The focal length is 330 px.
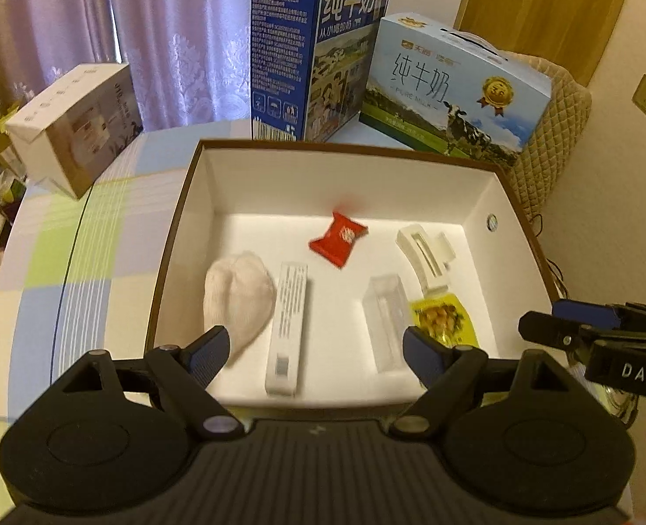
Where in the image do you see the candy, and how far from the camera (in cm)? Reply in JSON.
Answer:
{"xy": [338, 238], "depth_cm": 37.3}

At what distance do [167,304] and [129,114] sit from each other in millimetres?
387

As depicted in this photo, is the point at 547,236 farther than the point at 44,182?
Yes

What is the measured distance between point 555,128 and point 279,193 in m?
0.721

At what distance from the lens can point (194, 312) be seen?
0.286 meters

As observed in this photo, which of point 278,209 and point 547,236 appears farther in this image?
point 547,236

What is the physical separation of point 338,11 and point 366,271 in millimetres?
318

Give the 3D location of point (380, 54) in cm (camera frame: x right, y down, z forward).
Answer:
(9.1, -32.1, 42.8)

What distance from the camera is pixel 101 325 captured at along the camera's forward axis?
0.970ft

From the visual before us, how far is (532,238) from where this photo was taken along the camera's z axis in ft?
0.947

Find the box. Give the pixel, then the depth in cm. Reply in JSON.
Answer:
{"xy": [181, 237], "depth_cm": 25.9}

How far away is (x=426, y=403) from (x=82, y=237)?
0.447m

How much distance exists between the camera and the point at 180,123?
4.204ft

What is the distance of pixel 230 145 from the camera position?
30.8 cm

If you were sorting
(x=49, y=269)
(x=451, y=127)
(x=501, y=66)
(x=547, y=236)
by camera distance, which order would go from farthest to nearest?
(x=547, y=236), (x=451, y=127), (x=501, y=66), (x=49, y=269)

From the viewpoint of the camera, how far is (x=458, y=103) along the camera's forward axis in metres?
0.415

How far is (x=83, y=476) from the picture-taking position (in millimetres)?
37

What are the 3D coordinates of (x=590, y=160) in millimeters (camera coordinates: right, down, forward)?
(747, -275, 647)

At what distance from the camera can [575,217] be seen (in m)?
0.745
